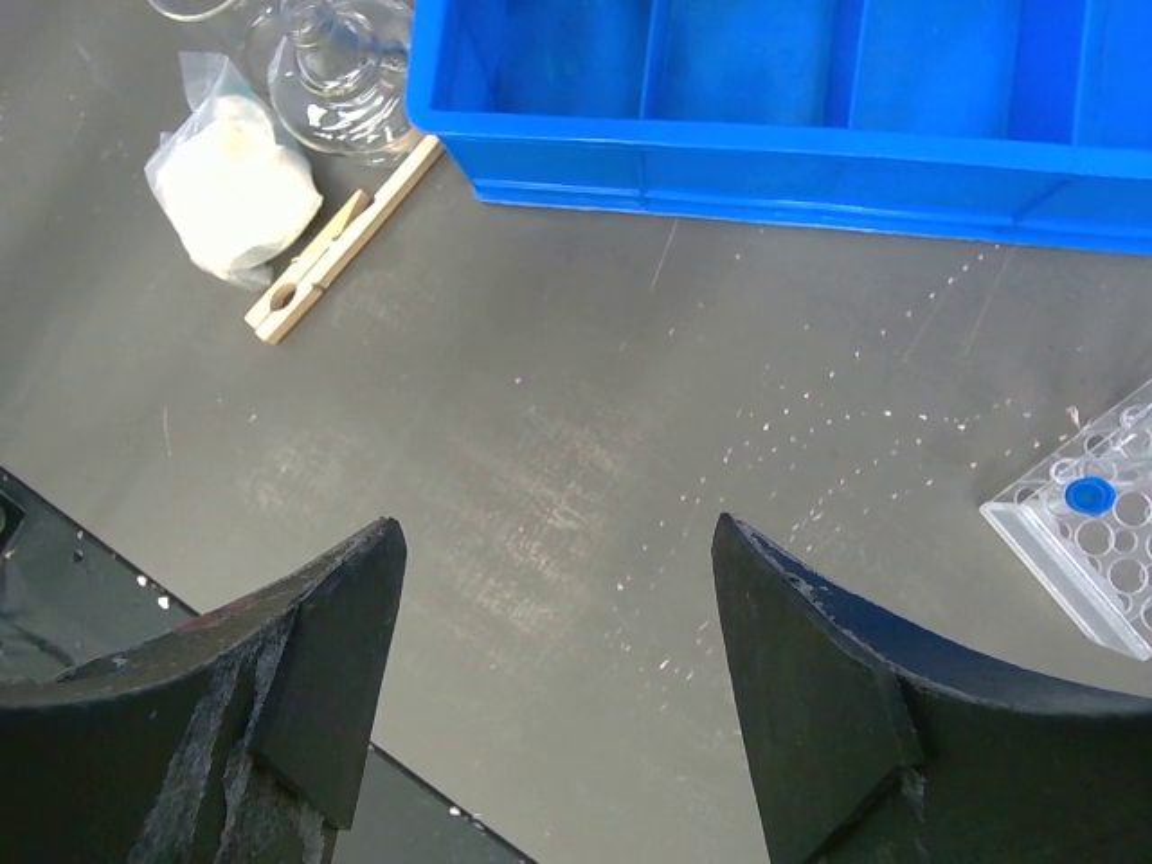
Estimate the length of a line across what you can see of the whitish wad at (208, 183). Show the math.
Real size ≈ 6.9 cm
Opposite edges: (168, 215), (280, 128)
Apparent size = √((280 − 168)² + (215 − 128)²) = 142 px
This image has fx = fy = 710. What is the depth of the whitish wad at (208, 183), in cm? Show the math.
Depth = focal length × real size ÷ apparent size = 710 × 6.9 ÷ 142 = 34.5 cm
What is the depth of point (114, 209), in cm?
38.6
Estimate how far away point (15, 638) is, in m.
0.38
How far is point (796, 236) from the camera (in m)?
0.34
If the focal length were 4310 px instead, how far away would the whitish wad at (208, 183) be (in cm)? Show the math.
Depth = focal length × real size ÷ apparent size = 4310 × 6.9 ÷ 142 = 209.4 cm
